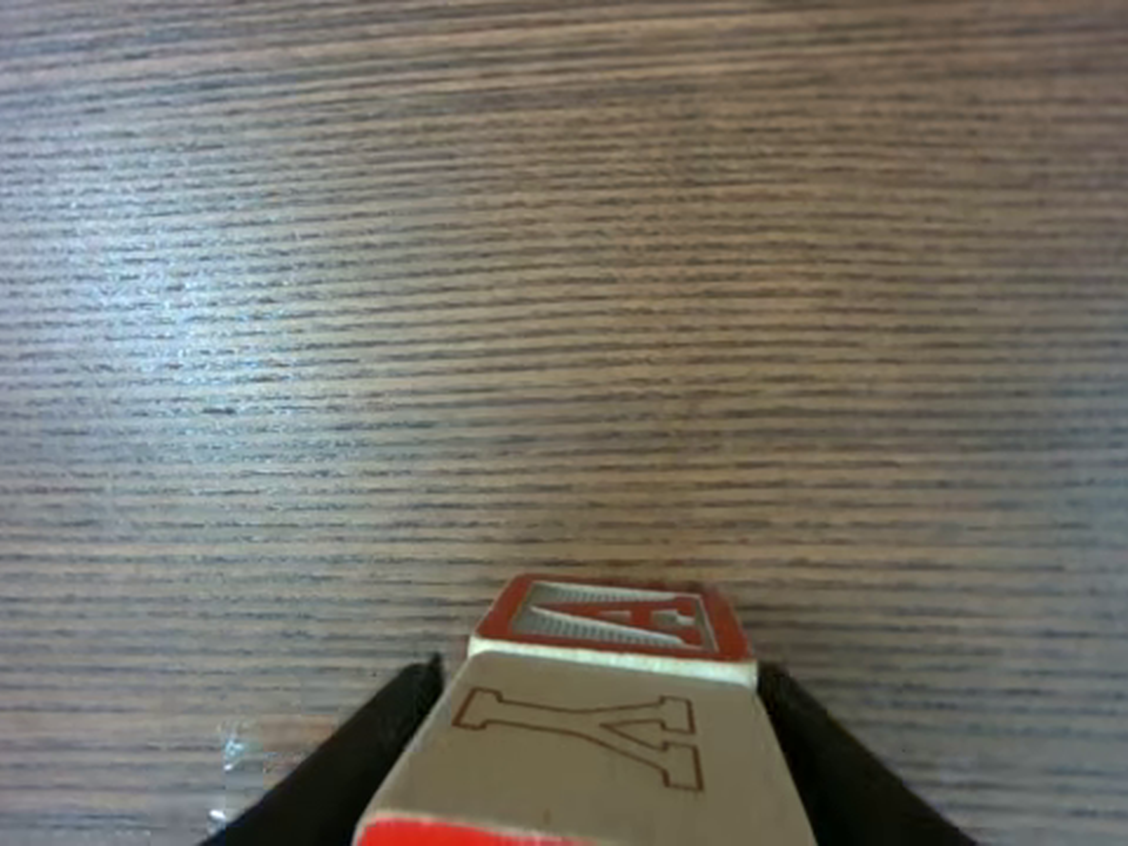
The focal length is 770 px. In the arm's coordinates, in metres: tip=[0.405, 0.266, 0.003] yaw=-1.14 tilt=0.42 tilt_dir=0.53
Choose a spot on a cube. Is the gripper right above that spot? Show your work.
Cube: pixel (607, 621)
Going straight down, the gripper lands at: (597, 663)
Error right in the picture ~ 0.002 m
Error up in the picture ~ 0.012 m
Picture right, in the arm's axes = (cos(yaw), sin(yaw)) = (cos(-1.14), sin(-1.14)) = (0.418, -0.909)
Picture up, in the arm's axes = (-sin(yaw), cos(yaw)) = (0.909, 0.418)
Move = error right * picture right + error up * picture up = 0.002 * (0.418, -0.909) + 0.012 * (0.909, 0.418) = (0.012, 0.003) m
Target = tip + move = (0.405, 0.266) + (0.012, 0.003) = (0.417, 0.269) m
Distance to move = sqrt(0.012**2 + 0.003**2) = 0.012 m
Lined up (within 0.02 m)? 0.012 < 0.02, so yes
